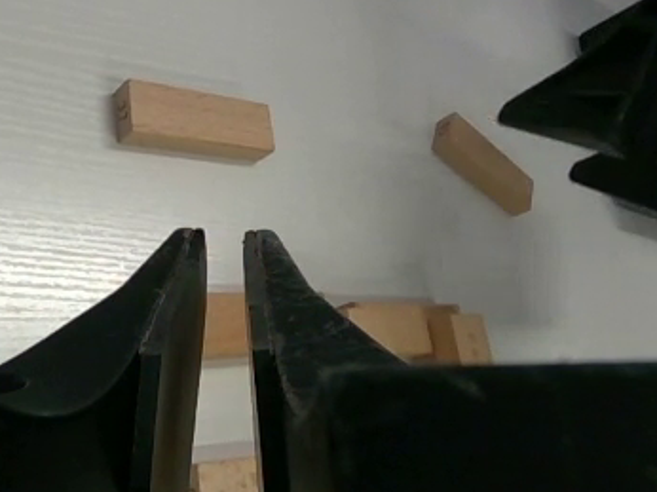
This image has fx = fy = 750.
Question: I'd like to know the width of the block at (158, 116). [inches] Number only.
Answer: 1.1

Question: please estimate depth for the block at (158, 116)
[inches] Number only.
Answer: 12.5

